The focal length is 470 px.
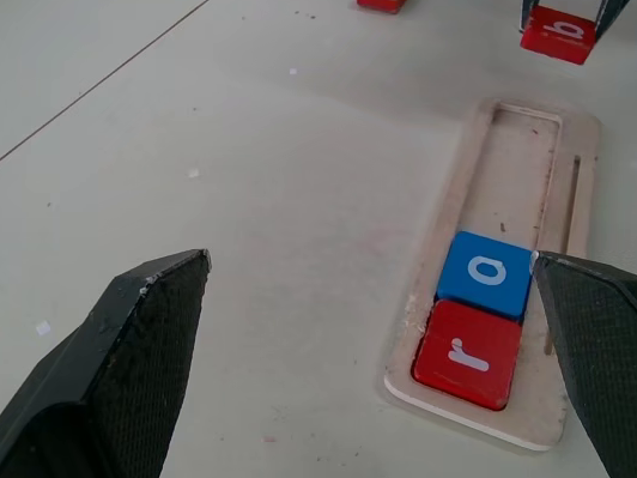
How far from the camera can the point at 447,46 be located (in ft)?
0.952

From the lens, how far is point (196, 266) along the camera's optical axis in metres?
0.100

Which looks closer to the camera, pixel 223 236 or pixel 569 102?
pixel 223 236

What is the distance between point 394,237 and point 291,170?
63 millimetres

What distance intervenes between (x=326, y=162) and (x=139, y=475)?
0.607 ft

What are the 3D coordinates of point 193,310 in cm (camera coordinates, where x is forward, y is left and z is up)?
(9.6, 2.5, -1.4)

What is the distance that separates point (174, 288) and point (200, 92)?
0.214 m

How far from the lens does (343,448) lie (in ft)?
0.519

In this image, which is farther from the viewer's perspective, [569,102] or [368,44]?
[368,44]

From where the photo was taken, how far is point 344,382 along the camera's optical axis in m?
0.172

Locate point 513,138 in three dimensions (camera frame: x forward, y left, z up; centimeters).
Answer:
(23.7, -9.9, 5.1)

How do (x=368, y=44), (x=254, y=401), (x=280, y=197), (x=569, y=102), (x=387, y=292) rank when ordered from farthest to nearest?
(x=368, y=44), (x=569, y=102), (x=280, y=197), (x=387, y=292), (x=254, y=401)

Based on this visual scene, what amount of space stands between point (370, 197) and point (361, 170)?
1.7cm

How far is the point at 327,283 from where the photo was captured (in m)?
0.197

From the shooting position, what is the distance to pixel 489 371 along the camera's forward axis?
0.159 meters

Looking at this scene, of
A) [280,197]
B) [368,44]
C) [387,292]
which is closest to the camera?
[387,292]

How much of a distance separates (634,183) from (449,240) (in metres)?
0.099

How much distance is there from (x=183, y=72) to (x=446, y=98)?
15.6 centimetres

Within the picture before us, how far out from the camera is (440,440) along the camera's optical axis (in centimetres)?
15.8

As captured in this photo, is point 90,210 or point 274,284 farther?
point 90,210

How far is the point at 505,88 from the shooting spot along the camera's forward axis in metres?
0.264

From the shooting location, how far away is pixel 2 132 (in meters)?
0.259

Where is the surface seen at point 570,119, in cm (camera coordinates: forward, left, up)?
(23.8, -13.0, 6.2)
